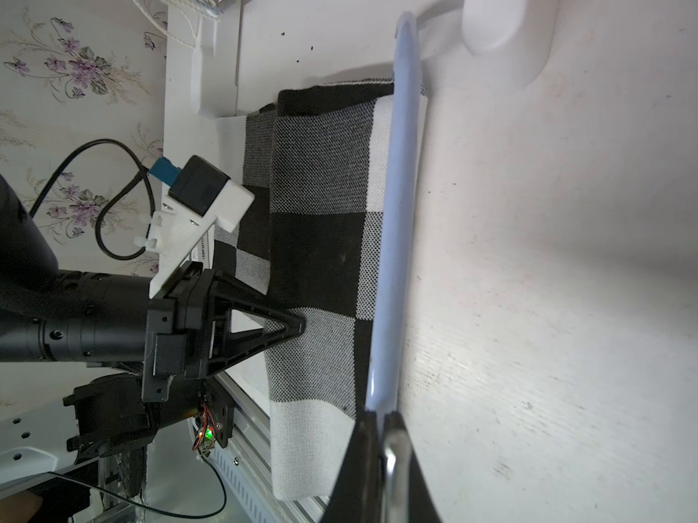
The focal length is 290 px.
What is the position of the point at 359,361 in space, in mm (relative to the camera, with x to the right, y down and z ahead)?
(9, 70, 219)

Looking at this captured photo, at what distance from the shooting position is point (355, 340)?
0.726 ft

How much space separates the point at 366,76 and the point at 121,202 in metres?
0.615

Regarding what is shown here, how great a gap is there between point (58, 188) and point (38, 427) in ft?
1.325

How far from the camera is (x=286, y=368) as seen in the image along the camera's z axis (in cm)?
26.5

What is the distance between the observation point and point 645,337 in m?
0.123

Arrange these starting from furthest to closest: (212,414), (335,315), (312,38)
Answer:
(212,414) > (312,38) > (335,315)

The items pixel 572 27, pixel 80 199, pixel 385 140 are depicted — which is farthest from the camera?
pixel 80 199

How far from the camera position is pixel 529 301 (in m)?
0.157

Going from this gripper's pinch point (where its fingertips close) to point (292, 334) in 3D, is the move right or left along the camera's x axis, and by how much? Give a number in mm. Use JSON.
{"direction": "left", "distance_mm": 56}

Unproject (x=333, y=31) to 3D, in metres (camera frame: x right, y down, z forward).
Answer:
(-0.013, -0.193, 0.264)

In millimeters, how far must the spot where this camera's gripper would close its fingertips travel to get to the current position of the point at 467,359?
112

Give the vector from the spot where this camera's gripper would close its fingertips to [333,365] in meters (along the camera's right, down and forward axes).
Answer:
(-0.021, 0.028, 0.145)

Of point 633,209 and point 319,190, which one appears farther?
point 319,190

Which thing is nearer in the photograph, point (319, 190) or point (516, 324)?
point (516, 324)

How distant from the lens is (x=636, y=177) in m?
0.123

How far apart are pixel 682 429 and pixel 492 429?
0.086 metres

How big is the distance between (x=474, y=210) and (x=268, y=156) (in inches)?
9.26

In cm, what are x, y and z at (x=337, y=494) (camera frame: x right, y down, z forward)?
(-0.2, 4.7, 6.4)

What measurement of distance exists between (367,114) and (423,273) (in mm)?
113

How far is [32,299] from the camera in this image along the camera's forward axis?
0.616ft

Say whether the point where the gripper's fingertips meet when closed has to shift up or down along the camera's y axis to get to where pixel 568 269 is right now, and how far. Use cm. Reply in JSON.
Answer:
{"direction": "up", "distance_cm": 4.6}

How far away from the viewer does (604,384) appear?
0.442 feet

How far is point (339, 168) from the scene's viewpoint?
0.229 m

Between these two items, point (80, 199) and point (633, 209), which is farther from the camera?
point (80, 199)

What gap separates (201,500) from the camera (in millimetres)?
517

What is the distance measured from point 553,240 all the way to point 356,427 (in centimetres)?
13.6
